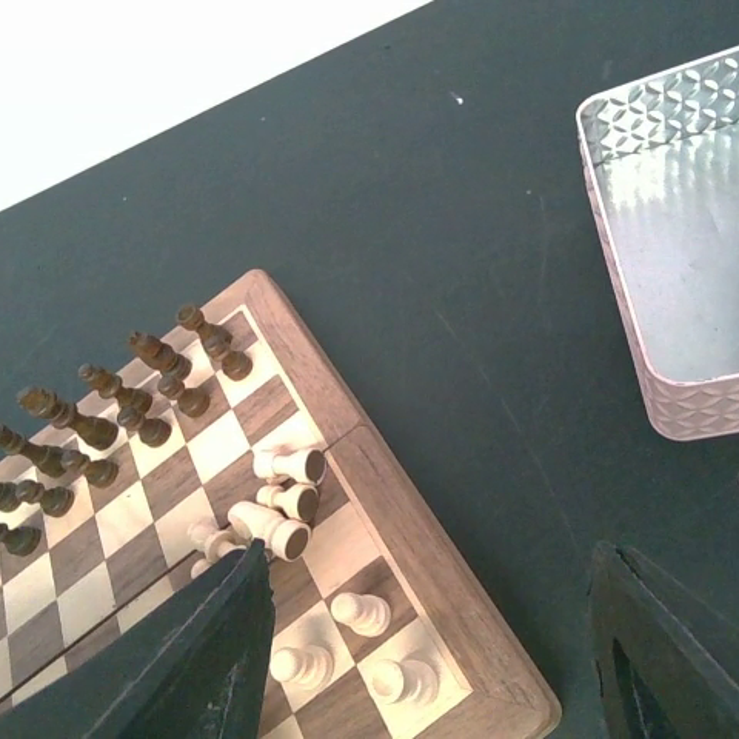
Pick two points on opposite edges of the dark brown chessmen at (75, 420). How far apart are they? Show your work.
True span ~ 5.5 cm
Opposite edges: (20, 392), (114, 441)
Span in pixels = sqrt((114 - 20)**2 + (441 - 392)**2) = 106 px
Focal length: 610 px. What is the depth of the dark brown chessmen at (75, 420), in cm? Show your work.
Depth = focal length * true span / span in pixels = 610 * 5.5 / 106 = 31.7 cm
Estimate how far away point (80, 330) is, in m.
0.443
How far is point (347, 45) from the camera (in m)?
0.514
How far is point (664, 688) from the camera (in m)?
0.068
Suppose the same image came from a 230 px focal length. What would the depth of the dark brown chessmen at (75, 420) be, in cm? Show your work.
Depth = focal length * true span / span in pixels = 230 * 5.5 / 106 = 11.9 cm
